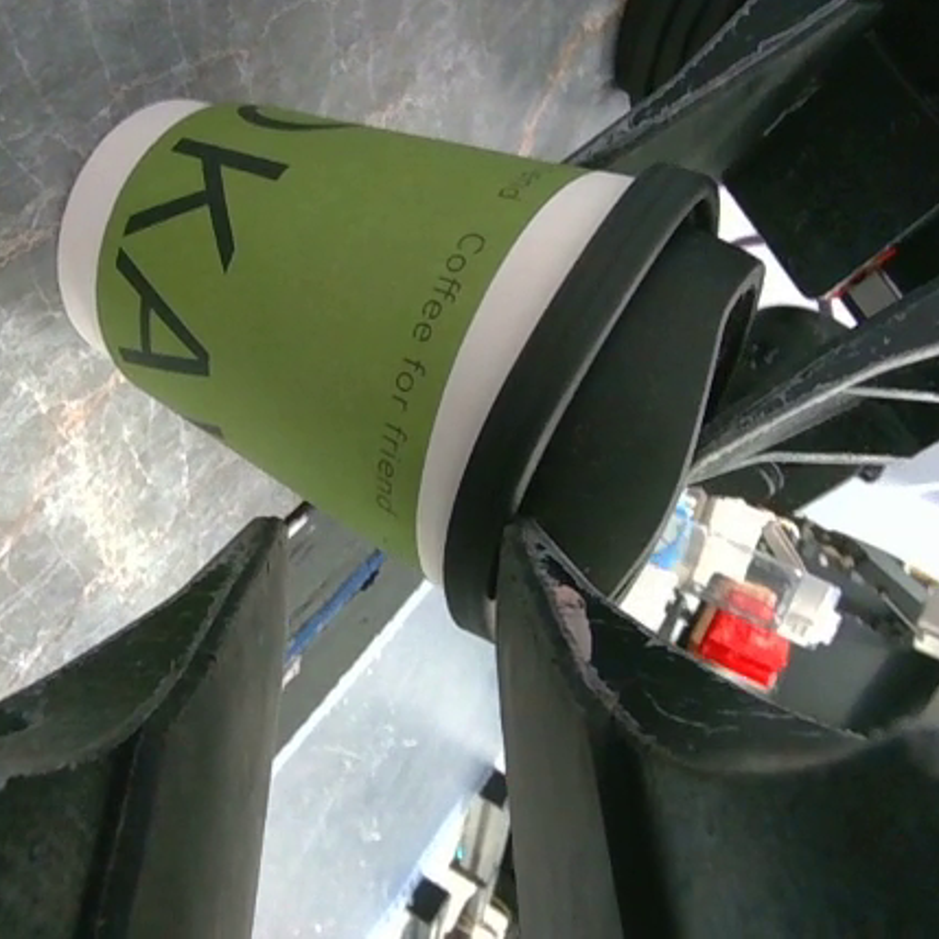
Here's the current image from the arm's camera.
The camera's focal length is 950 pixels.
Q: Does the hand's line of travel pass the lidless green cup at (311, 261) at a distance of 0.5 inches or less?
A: Nope
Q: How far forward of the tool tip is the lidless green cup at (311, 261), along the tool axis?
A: 0.036 metres
